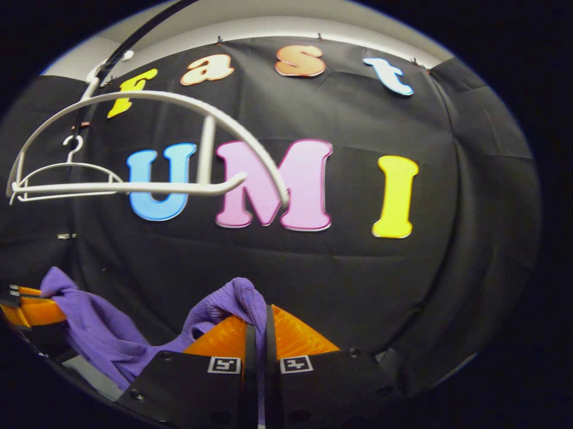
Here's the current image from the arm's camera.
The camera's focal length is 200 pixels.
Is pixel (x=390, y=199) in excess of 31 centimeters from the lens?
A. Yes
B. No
A
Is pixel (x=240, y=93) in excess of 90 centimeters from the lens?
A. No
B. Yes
A
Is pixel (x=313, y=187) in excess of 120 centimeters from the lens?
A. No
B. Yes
A
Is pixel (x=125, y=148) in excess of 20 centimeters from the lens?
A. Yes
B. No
A
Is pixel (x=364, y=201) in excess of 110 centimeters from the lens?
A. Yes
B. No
B
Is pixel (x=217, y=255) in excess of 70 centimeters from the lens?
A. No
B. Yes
A
